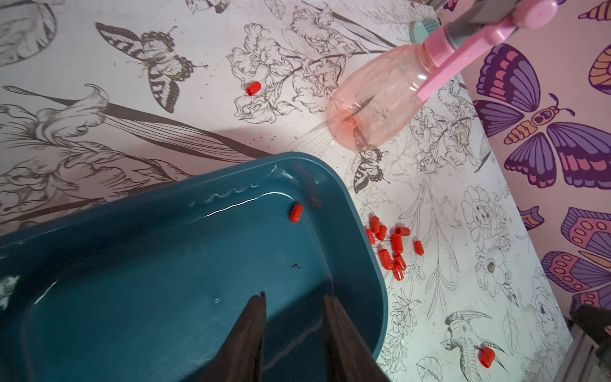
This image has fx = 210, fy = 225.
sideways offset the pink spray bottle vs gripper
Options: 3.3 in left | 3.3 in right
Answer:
3.3 in right
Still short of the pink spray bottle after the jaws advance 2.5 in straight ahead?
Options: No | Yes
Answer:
Yes
